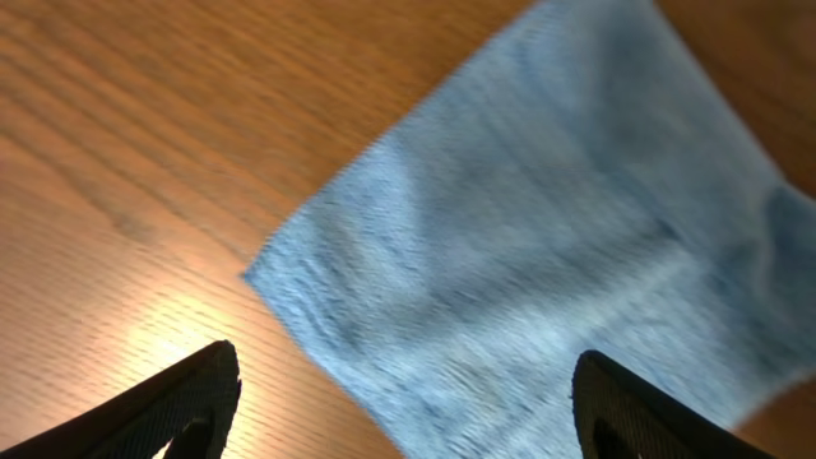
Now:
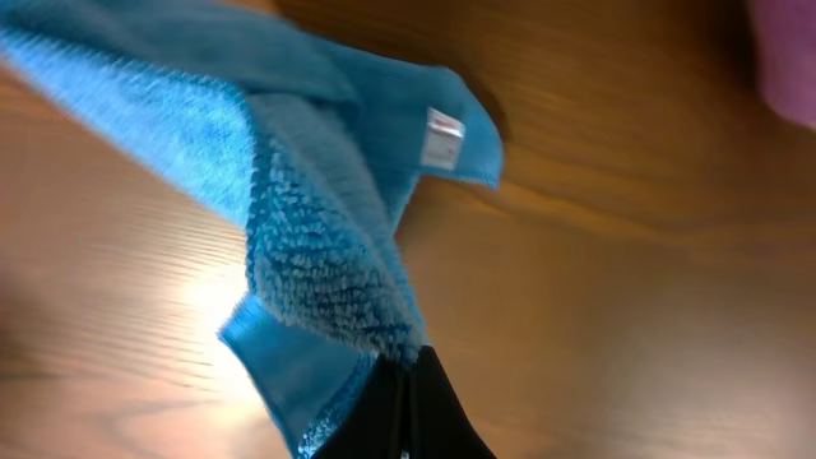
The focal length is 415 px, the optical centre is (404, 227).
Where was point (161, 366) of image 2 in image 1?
out of view
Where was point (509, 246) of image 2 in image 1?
out of view
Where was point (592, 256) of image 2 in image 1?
out of view
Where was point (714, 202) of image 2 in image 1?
out of view
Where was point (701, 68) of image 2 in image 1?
out of view
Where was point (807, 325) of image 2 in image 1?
out of view
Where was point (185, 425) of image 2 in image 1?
out of view
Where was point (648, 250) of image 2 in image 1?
out of view
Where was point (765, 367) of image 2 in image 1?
out of view
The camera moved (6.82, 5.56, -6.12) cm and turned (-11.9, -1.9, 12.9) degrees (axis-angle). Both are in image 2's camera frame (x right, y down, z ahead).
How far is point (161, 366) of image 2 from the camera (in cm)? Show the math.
In image 1: out of view, so can't triangulate
Depth by eye ≈ 30.4 cm
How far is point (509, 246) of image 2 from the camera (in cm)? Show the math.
In image 1: out of view, so can't triangulate
Depth by eye ≈ 30.0 cm
